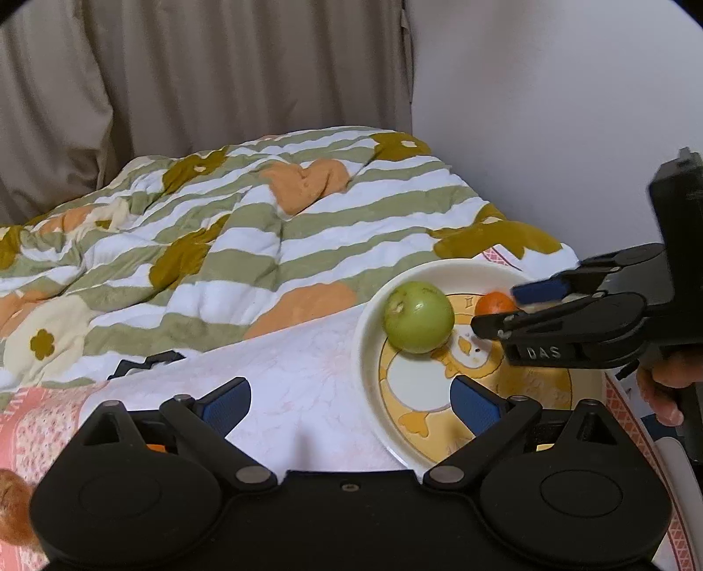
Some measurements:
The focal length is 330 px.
The real-world width of the apple at pixel [418, 316] is close to 2 in.
The photo places the striped quilt at pixel [246, 246] at a depth of 23 in.
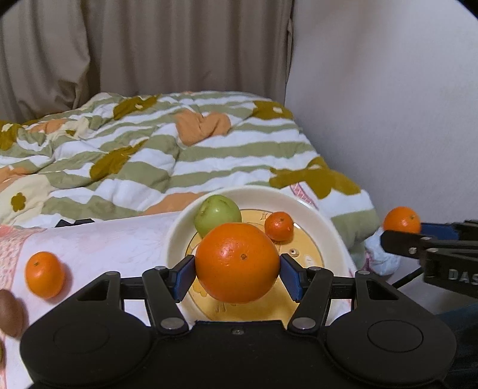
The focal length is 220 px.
The photo places the green apple at pixel [217, 212] at a depth of 9 in.
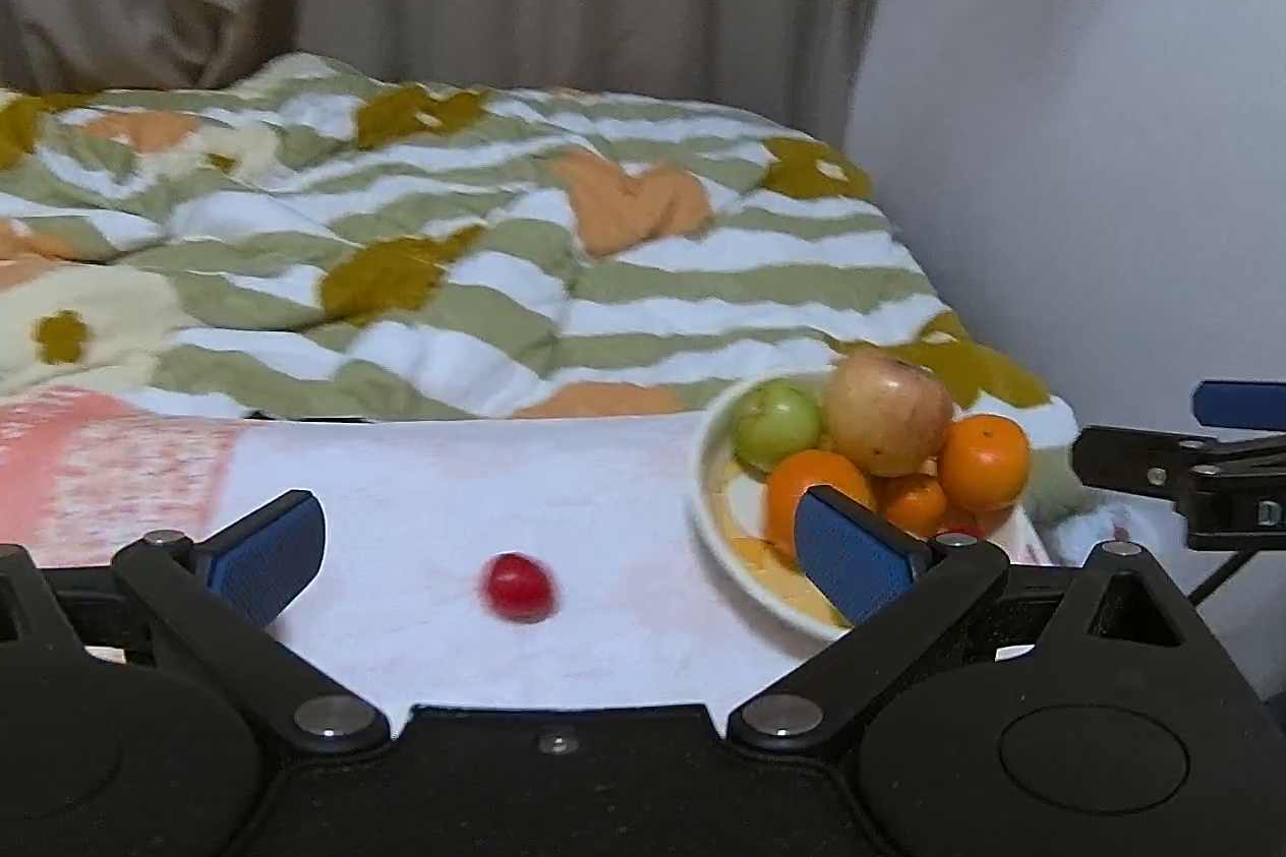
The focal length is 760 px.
The photo places the loose red cherry tomato at pixel [519, 586] at a depth of 13 in.
